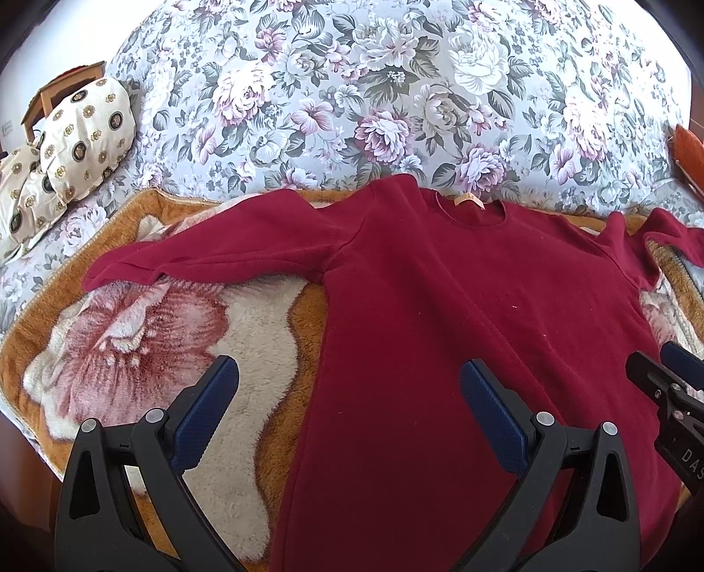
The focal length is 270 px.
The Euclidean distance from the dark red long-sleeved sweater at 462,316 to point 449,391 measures 0.053m.
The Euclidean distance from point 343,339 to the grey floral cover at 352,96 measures 0.349m.
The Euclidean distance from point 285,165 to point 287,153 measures 0.021m.
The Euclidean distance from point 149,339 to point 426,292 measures 0.250m.
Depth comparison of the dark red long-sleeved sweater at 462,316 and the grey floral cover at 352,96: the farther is the grey floral cover.
